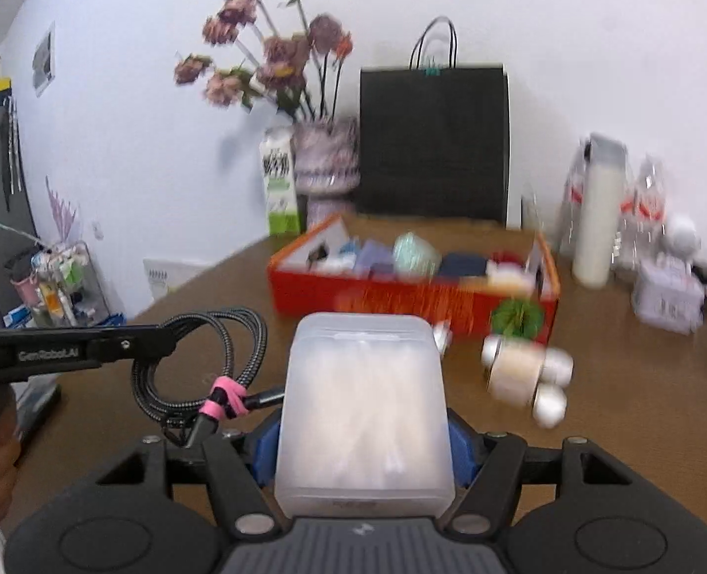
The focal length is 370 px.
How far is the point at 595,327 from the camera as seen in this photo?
1.269 ft

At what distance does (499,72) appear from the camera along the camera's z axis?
0.448m

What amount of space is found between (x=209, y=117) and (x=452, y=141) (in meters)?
0.658

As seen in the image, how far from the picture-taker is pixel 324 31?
1.552ft

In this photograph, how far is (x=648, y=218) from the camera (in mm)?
467

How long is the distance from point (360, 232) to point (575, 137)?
0.422 metres

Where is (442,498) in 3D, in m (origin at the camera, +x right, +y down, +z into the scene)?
(0.026, 0.062, 0.093)

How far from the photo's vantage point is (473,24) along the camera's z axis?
512 millimetres

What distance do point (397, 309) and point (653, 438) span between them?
29.1 centimetres

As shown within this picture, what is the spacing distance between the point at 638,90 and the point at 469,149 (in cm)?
34.8

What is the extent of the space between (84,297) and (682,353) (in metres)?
2.318

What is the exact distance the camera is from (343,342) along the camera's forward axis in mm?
134

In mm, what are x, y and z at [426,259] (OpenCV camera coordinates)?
(98, -39, 491)

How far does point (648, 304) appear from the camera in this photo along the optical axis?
1.256ft

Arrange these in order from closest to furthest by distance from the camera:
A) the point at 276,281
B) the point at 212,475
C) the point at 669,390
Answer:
the point at 212,475, the point at 669,390, the point at 276,281

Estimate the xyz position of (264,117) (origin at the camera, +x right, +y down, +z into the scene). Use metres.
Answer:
(-0.209, -0.402, 0.786)

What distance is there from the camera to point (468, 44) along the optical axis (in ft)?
1.757

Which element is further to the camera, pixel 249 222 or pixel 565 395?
pixel 249 222

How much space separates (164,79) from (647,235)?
4.079 ft

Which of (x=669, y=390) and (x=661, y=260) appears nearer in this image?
(x=669, y=390)

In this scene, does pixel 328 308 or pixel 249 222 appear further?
pixel 249 222

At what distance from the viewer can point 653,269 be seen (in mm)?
393

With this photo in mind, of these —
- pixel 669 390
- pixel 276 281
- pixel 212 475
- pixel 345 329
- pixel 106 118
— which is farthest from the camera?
pixel 106 118
